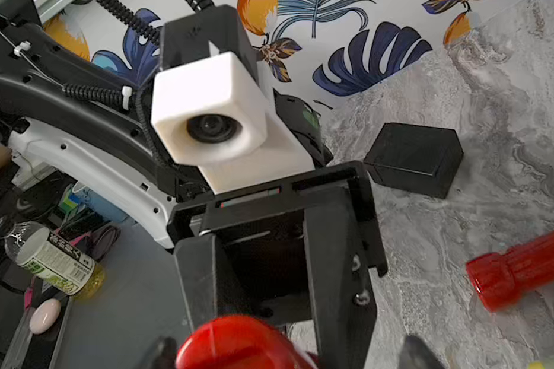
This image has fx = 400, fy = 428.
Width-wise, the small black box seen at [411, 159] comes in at 110 millimetres.
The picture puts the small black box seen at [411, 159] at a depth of 496 millimetres.
